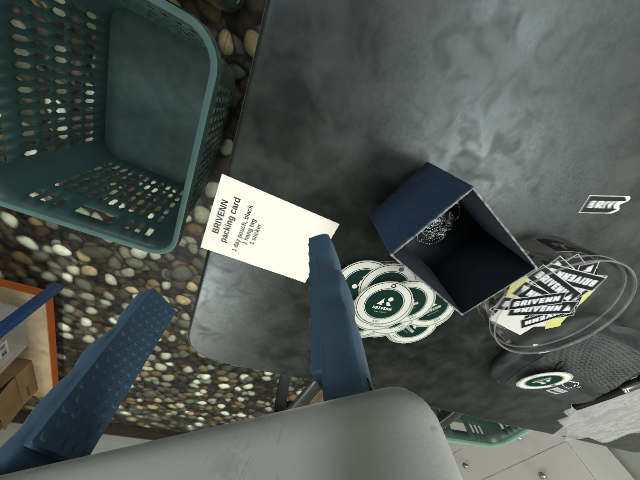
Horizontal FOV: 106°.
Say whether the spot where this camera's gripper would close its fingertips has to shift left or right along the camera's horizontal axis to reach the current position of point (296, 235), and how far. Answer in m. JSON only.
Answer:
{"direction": "left", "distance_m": 0.027}

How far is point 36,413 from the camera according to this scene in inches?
3.45

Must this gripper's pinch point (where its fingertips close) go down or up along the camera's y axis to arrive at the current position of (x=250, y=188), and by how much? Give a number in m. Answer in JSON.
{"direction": "up", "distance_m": 0.066}

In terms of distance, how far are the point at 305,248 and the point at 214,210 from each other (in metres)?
0.121

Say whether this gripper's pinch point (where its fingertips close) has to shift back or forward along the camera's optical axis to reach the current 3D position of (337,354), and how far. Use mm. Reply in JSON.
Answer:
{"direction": "back", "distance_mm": 69}

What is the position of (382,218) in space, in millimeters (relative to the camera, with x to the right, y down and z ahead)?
(71, -24, 273)

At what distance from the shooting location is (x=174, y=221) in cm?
83.0

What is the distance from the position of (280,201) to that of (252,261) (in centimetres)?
9.7

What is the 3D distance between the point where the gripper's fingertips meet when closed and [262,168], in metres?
0.166

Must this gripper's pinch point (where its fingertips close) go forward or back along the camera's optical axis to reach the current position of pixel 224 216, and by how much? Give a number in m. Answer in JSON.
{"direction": "forward", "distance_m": 0.155}

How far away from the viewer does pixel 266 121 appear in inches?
9.53

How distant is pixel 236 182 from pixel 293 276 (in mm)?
148

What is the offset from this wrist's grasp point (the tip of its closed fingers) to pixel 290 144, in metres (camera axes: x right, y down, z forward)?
(-0.028, -0.108, 0.118)

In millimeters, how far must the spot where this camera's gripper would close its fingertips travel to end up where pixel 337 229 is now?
176

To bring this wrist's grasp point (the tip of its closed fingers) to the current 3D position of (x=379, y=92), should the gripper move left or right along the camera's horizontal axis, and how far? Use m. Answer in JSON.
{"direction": "right", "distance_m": 0.061}

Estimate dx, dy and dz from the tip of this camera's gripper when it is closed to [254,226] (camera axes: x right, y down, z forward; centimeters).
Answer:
(-7.8, -2.4, 16.4)

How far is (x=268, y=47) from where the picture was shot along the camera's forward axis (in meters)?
0.212

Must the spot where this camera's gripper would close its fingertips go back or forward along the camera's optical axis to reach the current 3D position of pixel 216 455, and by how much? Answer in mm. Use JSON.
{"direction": "back", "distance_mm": 89}

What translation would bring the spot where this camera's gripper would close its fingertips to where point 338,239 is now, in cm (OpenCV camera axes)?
(2.8, -0.8, 18.1)

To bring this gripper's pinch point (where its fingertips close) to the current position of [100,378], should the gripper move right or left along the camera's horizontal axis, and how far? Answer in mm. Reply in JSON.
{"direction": "left", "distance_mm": 90}
